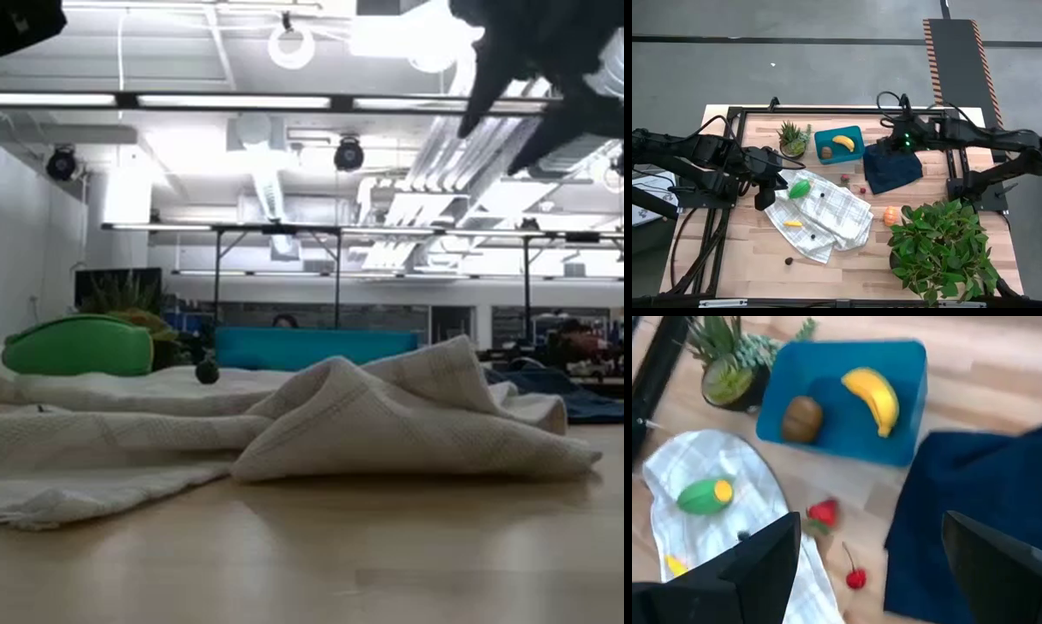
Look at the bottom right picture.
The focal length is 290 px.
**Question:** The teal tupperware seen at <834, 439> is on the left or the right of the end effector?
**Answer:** I'd say left.

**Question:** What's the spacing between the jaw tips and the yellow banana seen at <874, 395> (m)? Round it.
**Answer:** Around 0.24 meters to the yellow banana seen at <874, 395>.

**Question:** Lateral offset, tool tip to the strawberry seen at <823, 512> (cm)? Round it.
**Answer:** 4 centimeters to the left, roughly.

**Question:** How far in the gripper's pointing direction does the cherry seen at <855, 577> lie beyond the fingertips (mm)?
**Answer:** Approx. 161 millimeters.

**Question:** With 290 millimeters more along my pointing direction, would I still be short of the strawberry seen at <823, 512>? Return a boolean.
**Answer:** false

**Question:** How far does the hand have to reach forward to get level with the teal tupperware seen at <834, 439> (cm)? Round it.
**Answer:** Roughly 27 centimeters ahead of the tips.

